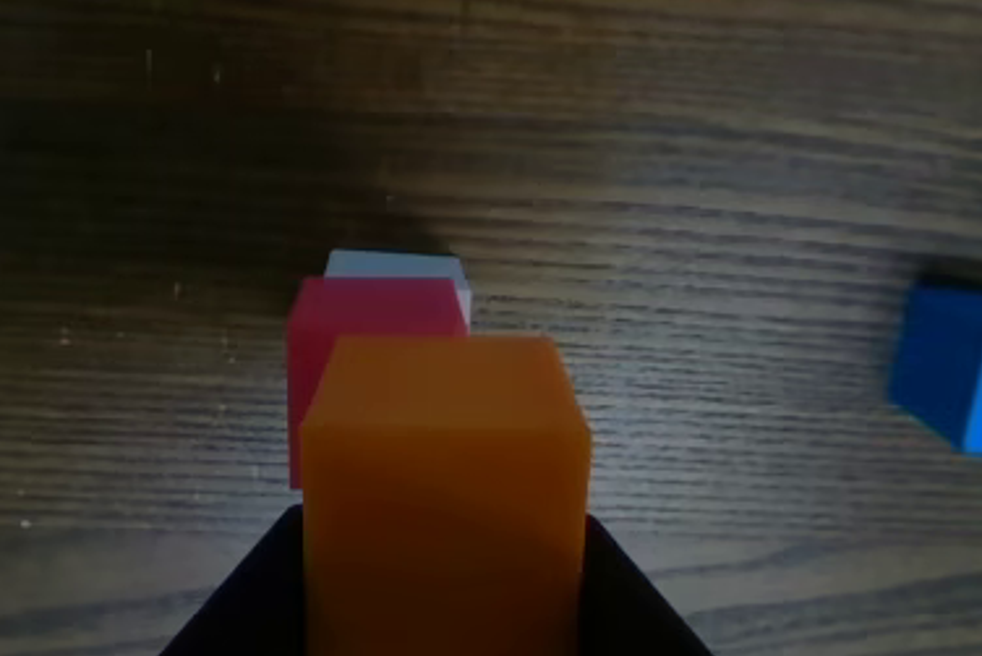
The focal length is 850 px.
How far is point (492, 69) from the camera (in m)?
0.164
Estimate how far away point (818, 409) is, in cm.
18.2
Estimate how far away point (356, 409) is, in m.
0.084
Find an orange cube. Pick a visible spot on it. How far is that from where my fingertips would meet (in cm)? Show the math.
Where the fingertips would meet: at (432, 564), depth ≈ 9.6 cm
Orange cube: at (445, 429), depth ≈ 8.1 cm
Forward = object depth − fingertip depth = 8.1 − 9.6 = -1.5 cm
Right of the fingertips ≈ 0.1 cm
Down from the fingertips ≈ -1.9 cm
Straight-line distance = √(forward² + right² + down²) = √((-1.5)² + 0.1² + (-1.9)²) = 2.4 cm
